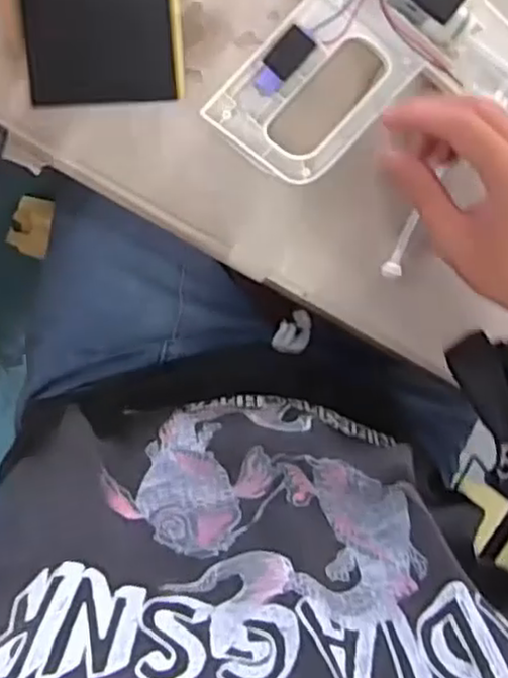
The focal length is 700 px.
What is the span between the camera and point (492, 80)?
473 millimetres

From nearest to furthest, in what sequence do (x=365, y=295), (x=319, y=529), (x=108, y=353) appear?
(x=319, y=529) < (x=365, y=295) < (x=108, y=353)

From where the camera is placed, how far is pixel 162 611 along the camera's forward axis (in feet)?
1.025

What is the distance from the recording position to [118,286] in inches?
24.07

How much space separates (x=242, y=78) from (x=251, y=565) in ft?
0.918

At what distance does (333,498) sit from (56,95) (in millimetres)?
298

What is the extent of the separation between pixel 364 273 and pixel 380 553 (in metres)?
0.186

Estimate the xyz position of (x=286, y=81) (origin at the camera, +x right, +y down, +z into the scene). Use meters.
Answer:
(0.020, -0.162, 0.422)

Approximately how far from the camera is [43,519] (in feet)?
1.277

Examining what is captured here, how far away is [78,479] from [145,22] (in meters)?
0.275

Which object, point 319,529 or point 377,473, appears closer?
point 319,529

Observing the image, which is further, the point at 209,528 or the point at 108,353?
the point at 108,353

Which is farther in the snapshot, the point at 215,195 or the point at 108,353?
the point at 108,353

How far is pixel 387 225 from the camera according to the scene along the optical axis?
1.576 ft

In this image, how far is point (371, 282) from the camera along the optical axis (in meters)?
0.486

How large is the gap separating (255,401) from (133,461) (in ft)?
0.344

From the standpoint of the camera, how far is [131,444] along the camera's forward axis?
48.0cm

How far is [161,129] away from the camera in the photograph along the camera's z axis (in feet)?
1.437

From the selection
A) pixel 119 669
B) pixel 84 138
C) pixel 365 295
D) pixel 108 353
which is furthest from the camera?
pixel 108 353

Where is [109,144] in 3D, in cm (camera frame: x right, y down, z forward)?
(-9.3, -12.4, 43.7)

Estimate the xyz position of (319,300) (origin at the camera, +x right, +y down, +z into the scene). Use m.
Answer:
(0.045, -0.027, 0.485)

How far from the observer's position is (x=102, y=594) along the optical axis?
31.7 cm

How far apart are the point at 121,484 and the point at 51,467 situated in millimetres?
48
